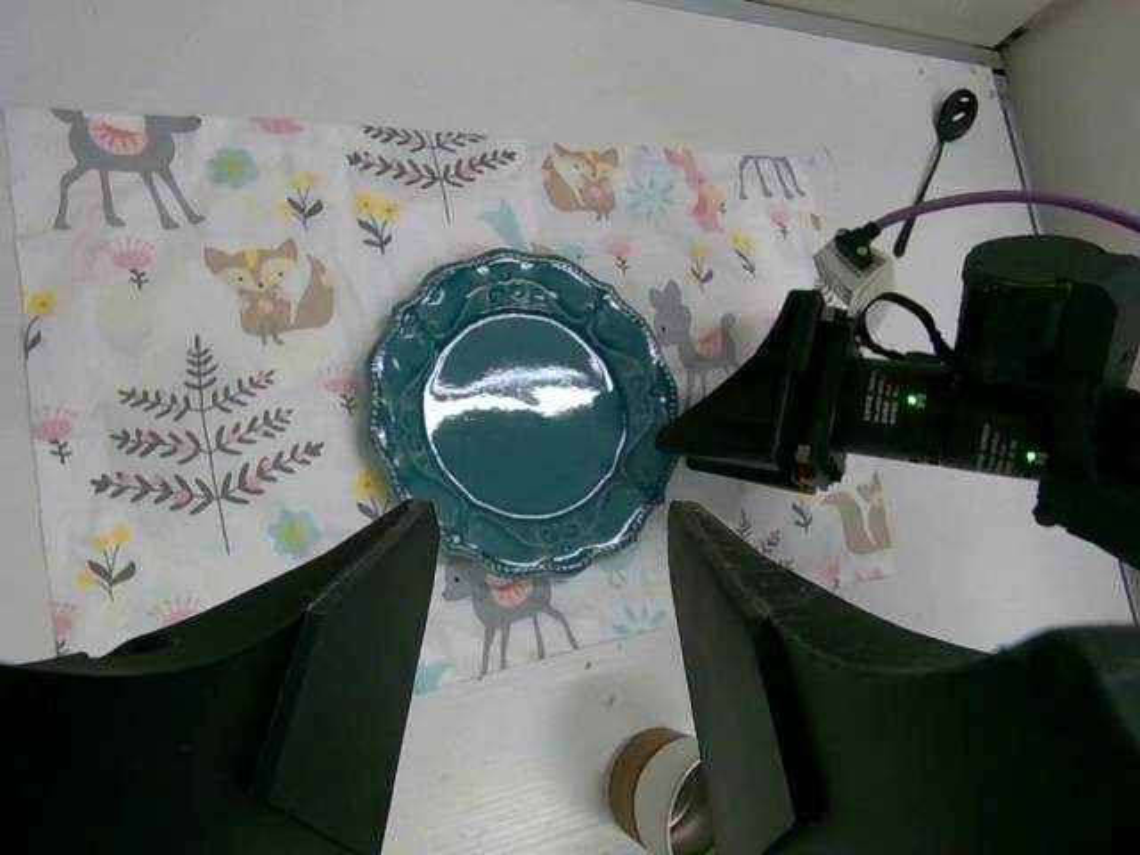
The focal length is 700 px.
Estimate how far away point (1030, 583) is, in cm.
61.1
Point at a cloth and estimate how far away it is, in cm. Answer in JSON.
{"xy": [216, 266], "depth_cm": 38.9}
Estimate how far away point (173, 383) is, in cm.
37.1
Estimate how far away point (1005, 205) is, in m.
0.693
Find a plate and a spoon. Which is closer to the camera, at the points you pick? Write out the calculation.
Plate: pixel (524, 392), depth ≈ 44.5 cm
Spoon: pixel (955, 116), depth ≈ 67.7 cm
Depths: 44.5 < 67.7
Closer to the camera: plate
